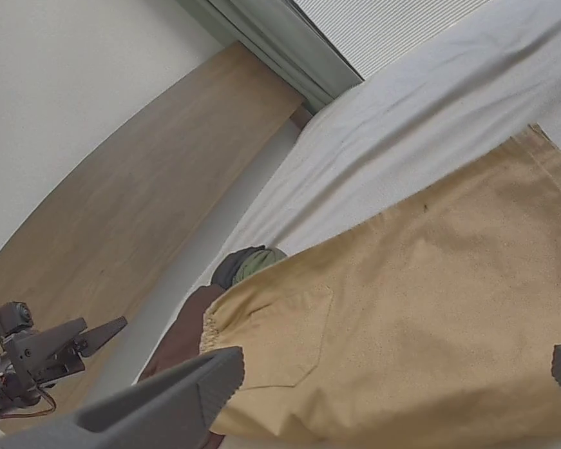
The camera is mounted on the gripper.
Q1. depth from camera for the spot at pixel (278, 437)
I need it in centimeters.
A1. 27.0

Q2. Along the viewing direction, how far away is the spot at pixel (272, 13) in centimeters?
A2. 113.7

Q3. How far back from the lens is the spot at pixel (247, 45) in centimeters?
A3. 130.0

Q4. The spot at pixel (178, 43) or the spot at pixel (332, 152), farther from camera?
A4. spot at pixel (178, 43)

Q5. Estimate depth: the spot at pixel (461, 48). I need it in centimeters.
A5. 59.4

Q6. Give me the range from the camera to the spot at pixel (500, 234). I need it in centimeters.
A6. 21.7

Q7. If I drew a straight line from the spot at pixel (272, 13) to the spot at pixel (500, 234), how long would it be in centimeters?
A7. 123.3

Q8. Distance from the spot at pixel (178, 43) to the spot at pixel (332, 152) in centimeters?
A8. 93.1

